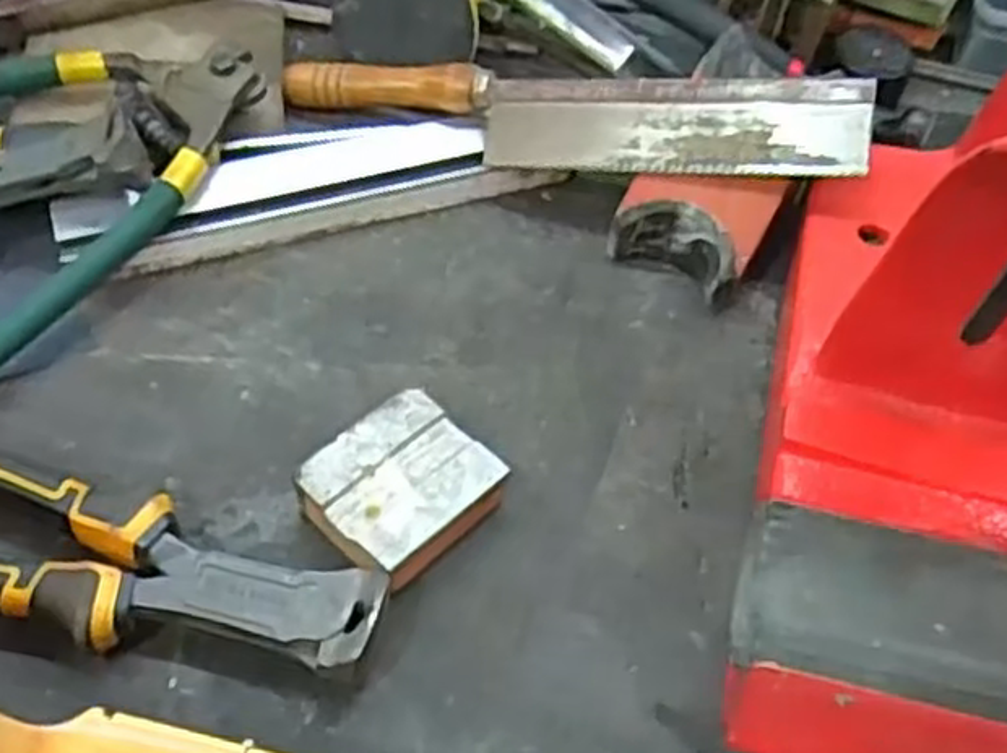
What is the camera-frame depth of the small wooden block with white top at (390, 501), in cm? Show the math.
Edges: (331, 543), (463, 431)
Actual size across the line of sight: about 6.3 cm
Size in the image = sqrt((463 - 331)^2 + (543 - 431)^2) = 173 px
Focal length: about 1060 px
Depth = focal length * actual size / size in the image = 1060 * 6.3 / 173 = 38.6 cm
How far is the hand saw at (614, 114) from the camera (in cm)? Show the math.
Edges: (289, 103), (872, 125)
Actual size across the line of sight: about 26.0 cm
Size in the image = sqrt((872 - 289)^2 + (125 - 103)^2) = 583 px
Depth = focal length * actual size / size in the image = 1060 * 26.0 / 583 = 47.3 cm
